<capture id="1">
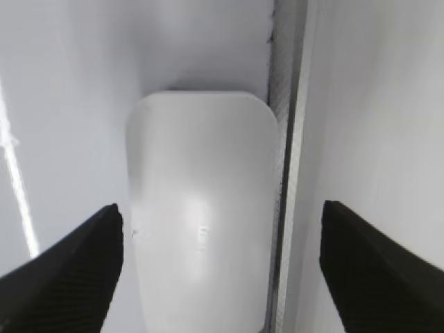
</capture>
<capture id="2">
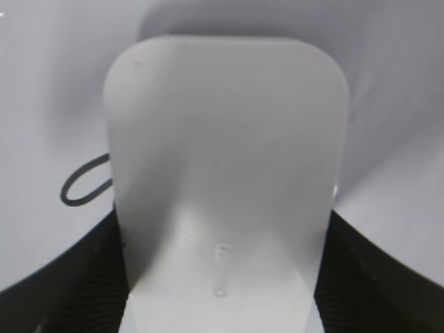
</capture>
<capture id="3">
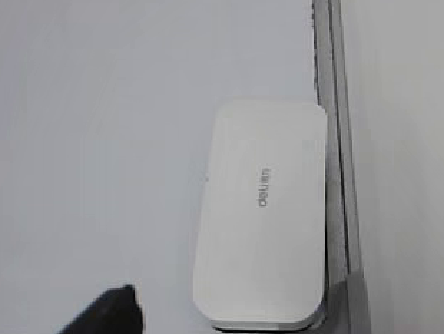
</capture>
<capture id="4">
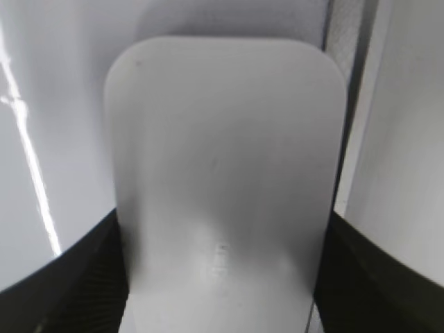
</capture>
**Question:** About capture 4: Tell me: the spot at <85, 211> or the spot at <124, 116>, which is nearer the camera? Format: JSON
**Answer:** {"answer": "spot at <124, 116>"}

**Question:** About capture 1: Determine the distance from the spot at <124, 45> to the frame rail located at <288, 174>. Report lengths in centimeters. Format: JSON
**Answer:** {"answer_cm": 9.8}

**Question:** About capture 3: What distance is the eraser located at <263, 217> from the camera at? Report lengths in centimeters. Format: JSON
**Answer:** {"answer_cm": 35.2}

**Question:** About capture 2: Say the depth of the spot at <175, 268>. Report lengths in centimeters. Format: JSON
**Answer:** {"answer_cm": 9.9}

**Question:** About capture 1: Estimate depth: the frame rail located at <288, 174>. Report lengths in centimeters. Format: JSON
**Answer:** {"answer_cm": 17.2}

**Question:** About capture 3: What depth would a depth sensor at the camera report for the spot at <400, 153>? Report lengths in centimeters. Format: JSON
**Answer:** {"answer_cm": 40.2}

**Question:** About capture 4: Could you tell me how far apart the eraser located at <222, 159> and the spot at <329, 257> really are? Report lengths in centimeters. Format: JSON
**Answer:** {"answer_cm": 4.1}

